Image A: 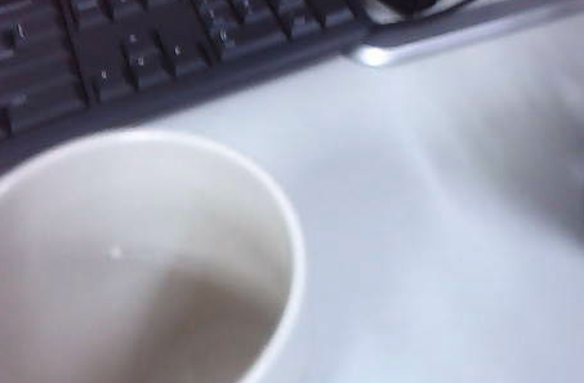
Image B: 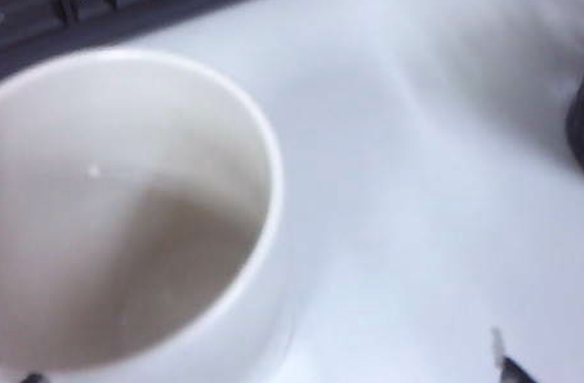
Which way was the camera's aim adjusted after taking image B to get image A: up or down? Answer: up
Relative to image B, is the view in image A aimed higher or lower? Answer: higher
